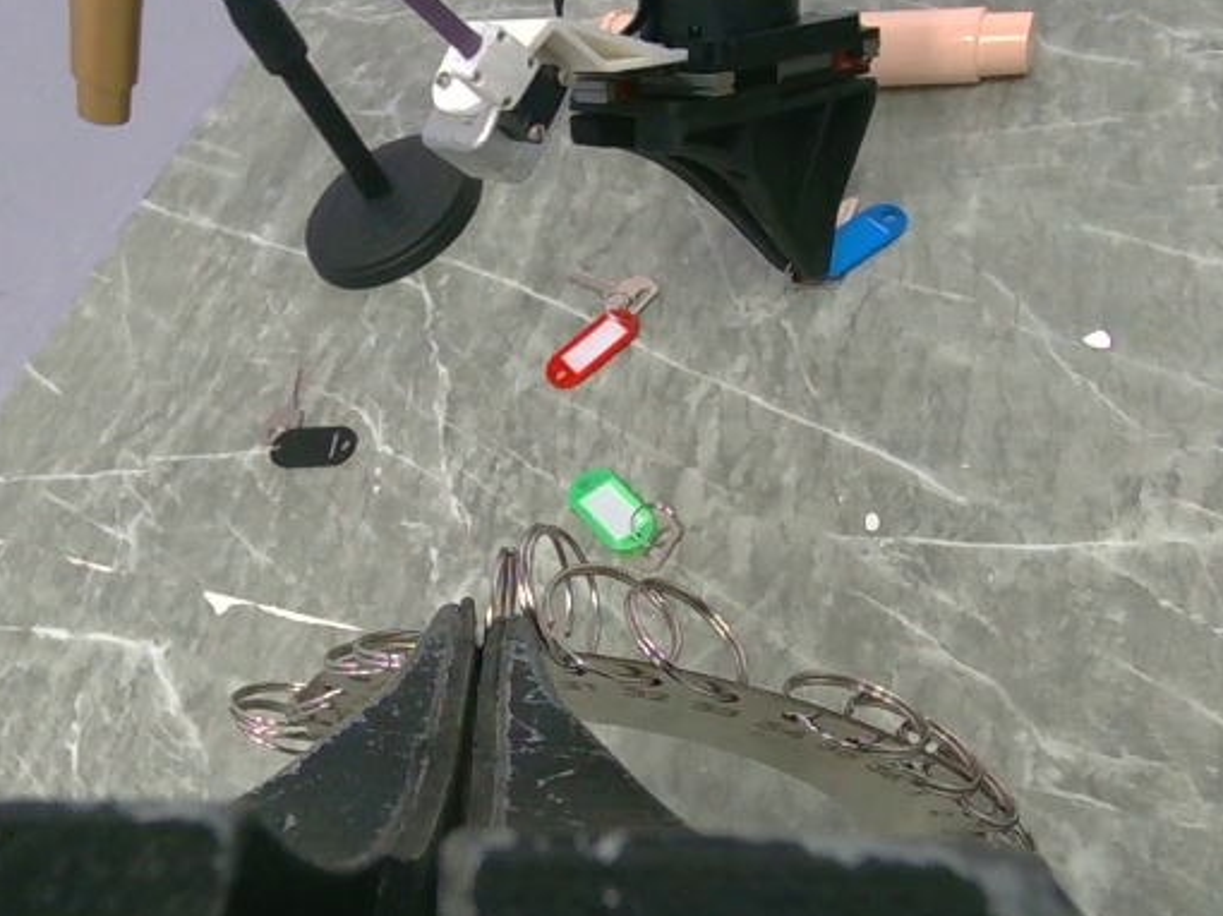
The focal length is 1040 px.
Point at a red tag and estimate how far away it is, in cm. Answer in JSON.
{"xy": [600, 339], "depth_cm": 47.6}
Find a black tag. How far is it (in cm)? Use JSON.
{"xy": [312, 444], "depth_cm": 52.0}
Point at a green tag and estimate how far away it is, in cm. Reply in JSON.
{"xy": [615, 511], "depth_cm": 42.0}
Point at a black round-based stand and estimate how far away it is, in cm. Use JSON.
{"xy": [382, 236], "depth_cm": 57.4}
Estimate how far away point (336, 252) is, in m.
0.587
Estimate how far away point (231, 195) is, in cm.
70.0
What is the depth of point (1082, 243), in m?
0.400
